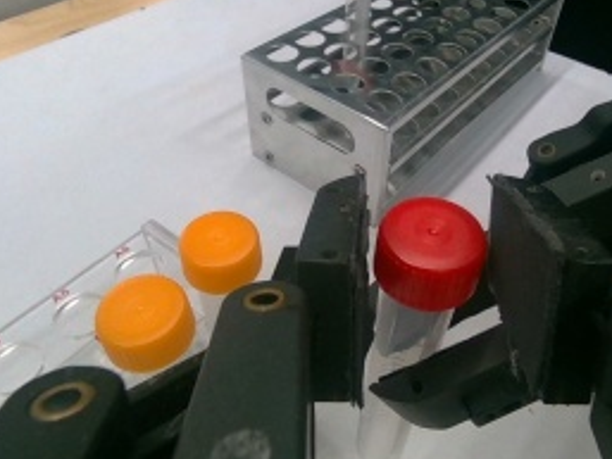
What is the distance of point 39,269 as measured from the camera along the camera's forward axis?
290 mm

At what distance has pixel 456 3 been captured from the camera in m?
0.339

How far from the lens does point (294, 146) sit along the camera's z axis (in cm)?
31.2

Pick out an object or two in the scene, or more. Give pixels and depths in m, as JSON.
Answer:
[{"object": "red cap", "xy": [432, 250], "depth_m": 0.093}]

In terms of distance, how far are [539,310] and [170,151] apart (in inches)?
12.18

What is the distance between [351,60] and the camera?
290 millimetres

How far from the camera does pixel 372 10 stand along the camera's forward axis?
1.085ft

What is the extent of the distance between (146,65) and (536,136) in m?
0.306

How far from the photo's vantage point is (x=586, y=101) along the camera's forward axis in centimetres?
38.7

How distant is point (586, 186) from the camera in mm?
129

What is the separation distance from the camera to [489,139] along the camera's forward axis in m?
0.357

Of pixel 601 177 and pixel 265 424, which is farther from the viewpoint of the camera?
pixel 601 177

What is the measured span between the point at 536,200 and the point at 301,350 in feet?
0.176

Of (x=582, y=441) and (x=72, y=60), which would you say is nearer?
(x=582, y=441)

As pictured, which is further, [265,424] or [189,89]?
[189,89]

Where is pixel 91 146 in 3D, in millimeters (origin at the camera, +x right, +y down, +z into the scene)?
(-138, -55, 356)

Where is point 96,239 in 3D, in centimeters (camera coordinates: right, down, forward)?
(-11.4, 0.5, 30.3)

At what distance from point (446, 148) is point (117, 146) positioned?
0.716 feet
